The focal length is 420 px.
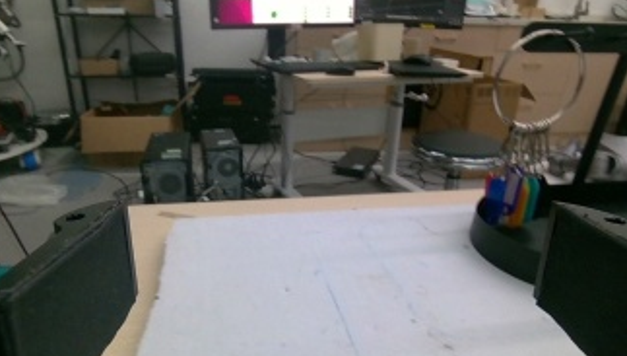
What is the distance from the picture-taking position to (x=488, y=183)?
0.405m

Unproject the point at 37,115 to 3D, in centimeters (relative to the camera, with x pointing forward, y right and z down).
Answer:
(273.3, -184.5, -41.6)

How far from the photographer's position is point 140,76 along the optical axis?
2.797 meters

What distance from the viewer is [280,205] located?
1.670ft

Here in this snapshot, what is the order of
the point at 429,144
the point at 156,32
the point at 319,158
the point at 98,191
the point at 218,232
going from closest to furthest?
the point at 218,232, the point at 429,144, the point at 98,191, the point at 319,158, the point at 156,32

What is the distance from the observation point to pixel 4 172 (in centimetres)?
229.1

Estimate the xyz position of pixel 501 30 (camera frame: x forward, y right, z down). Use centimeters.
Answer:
(273.4, 117.9, -92.5)

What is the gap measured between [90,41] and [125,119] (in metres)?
0.982

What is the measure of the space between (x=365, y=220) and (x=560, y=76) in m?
3.032

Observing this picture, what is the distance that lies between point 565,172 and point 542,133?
2463 mm

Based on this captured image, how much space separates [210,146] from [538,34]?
1489mm

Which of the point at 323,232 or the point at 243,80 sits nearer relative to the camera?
the point at 323,232

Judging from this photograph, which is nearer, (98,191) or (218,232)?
(218,232)

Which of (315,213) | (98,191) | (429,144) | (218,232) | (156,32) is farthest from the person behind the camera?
(156,32)

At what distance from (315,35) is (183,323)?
2.531 meters

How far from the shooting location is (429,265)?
1.193ft

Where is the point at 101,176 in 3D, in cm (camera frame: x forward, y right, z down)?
(228.8, -117.9, -1.1)

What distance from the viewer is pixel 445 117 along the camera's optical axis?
250.0 cm

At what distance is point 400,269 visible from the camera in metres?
0.357

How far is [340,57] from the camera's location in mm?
1910

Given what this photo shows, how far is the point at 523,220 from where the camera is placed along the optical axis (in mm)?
411

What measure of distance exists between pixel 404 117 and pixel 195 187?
1632 millimetres

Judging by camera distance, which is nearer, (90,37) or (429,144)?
(429,144)
